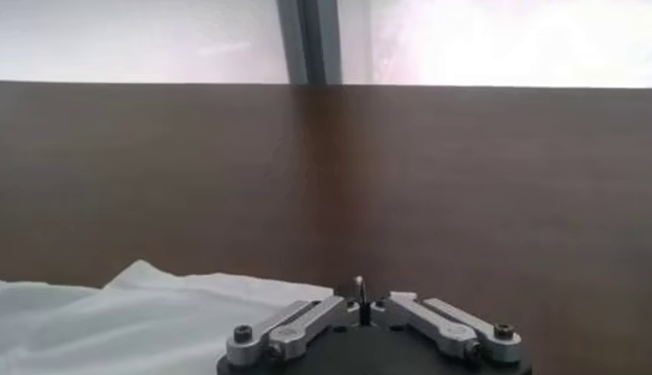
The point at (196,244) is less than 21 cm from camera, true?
no

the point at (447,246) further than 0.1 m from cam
yes

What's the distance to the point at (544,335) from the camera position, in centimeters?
20.7 cm

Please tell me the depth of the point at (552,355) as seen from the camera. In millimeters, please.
199 mm

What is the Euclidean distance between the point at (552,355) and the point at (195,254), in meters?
0.235 m

